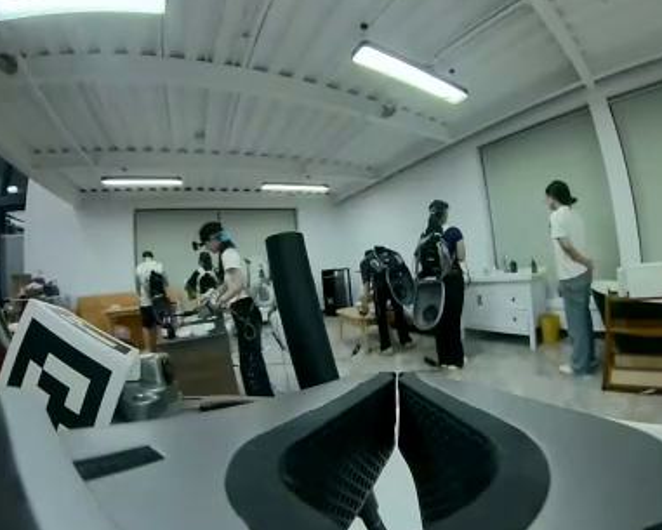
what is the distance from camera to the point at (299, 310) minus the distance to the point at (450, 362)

About -6 feet

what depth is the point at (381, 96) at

About 8 feet

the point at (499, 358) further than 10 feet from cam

No

